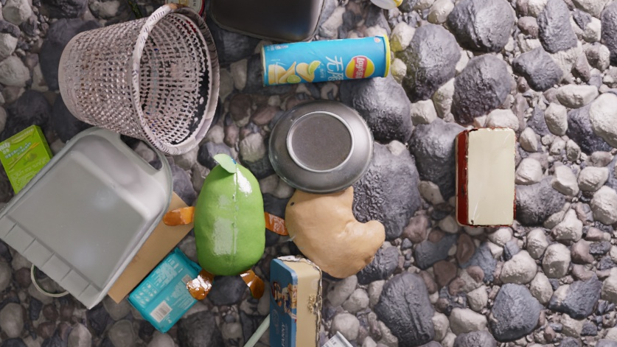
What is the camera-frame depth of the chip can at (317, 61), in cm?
114.1
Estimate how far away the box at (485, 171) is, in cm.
114.5
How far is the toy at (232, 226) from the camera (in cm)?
115.0
